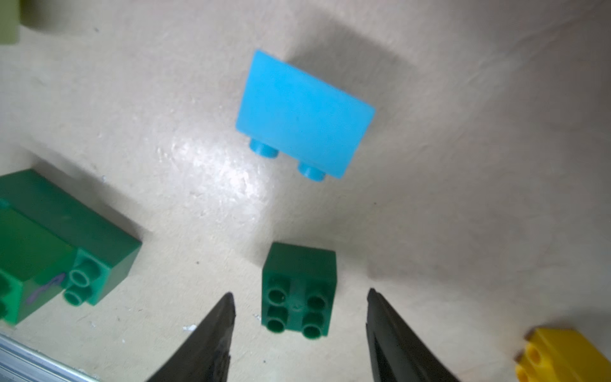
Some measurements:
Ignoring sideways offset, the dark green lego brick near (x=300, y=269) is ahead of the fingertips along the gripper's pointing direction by 0.6 centimeters.
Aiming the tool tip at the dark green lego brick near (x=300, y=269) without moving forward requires 0.1 centimeters to the left and 1.7 centimeters up.
